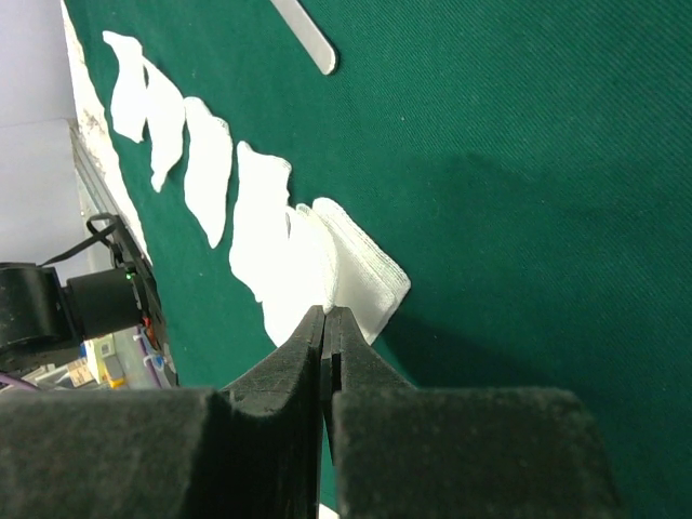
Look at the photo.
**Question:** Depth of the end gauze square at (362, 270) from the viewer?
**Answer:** 14.5 centimetres

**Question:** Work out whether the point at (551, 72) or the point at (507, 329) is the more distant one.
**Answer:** The point at (507, 329)

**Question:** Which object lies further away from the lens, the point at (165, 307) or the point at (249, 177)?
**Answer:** The point at (165, 307)

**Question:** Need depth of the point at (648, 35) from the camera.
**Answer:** 7.4 centimetres

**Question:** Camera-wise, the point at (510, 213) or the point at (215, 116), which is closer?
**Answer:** The point at (510, 213)

